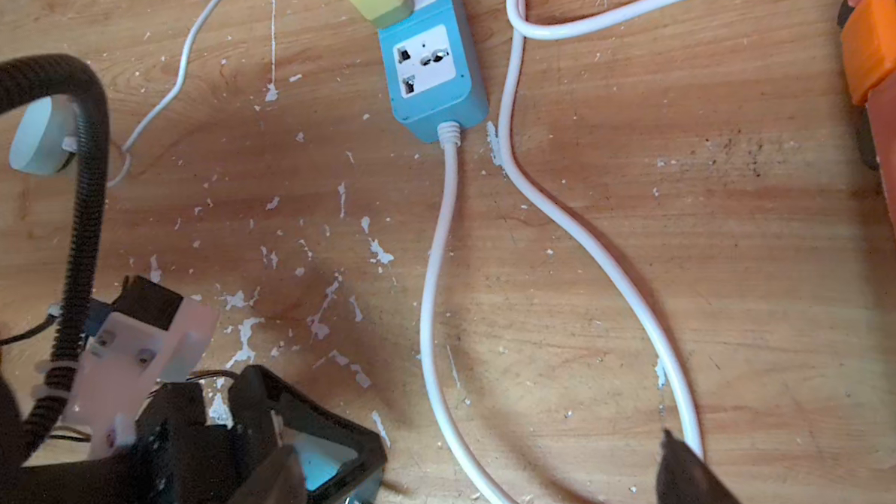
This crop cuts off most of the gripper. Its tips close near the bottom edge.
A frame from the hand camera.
> Which way should you move, and how far in each direction, so you point directly at the blue power strip @ x=431, y=68? Measure in mm. A rough figure will do. Write numbers in words.
thirty-two millimetres left, fifteen millimetres up
> How much approach distance remains between the fingertips and the blue power strip @ x=431, y=68? Measure in mm. A rough figure will do. Write numbers in words.
two hundred twenty-one millimetres
